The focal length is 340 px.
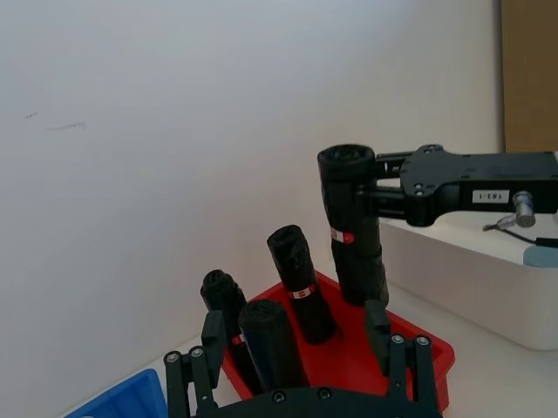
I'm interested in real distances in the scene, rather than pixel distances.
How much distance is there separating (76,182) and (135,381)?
25.1 cm

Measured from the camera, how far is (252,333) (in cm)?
27.7

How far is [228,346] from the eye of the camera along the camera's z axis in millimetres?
377

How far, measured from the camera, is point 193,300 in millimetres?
534

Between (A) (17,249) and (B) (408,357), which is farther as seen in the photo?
(A) (17,249)

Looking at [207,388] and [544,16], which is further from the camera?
[544,16]

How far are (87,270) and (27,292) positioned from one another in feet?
0.227

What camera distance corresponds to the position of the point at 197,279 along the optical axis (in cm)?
53.1

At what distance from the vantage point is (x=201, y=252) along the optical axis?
52.6cm

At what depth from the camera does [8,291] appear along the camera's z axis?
41.3 cm

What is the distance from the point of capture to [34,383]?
1.460 ft

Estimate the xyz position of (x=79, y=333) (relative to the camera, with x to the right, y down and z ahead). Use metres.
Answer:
(-0.272, 0.175, 0.461)

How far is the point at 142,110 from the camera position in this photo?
0.452 m

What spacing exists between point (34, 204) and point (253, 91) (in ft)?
1.073

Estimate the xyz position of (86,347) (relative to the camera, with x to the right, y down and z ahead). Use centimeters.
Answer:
(-26.7, 19.8, 46.9)

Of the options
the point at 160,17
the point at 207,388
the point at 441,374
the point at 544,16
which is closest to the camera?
the point at 207,388

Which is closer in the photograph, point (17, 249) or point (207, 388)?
point (207, 388)

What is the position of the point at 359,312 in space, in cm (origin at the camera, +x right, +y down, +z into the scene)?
(9.5, 13.0, 41.2)

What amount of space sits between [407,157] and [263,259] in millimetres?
346

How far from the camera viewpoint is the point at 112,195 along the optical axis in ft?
1.481

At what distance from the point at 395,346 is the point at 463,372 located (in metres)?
0.285

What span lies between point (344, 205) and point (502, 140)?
794mm

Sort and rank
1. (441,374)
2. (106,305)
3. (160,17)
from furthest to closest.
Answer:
(106,305) > (160,17) > (441,374)
